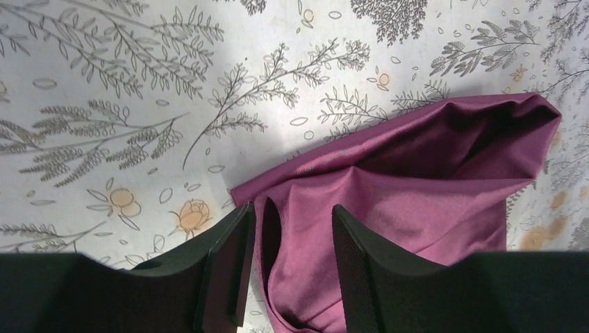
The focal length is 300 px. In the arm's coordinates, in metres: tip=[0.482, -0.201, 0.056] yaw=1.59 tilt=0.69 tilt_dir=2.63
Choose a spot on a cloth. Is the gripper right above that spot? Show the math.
Cloth: at (477, 143)
Going straight down, the gripper lands at: (273, 189)
Gap right in the picture ≈ 0.165 m
Gap up in the picture ≈ 0.015 m
Picture right, in the arm's axes = (cos(yaw), sin(yaw)) = (cos(1.59), sin(1.59)) = (-0.019, 1.000)
Picture up, in the arm's axes = (-sin(yaw), cos(yaw)) = (-1.000, -0.019)
Move = gap right * picture right + gap up * picture up = 0.165 * (-0.019, 1.000) + 0.015 * (-1.000, -0.019) = (-0.018, 0.165) m
New position = tip + move = (0.482, -0.201) + (-0.018, 0.165) = (0.464, -0.036) m
Length of the move = sqrt((-0.018)^2 + 0.165^2) = 0.166 m
Lined up (within 0.02 m)? 0.166 >= 0.02, so no
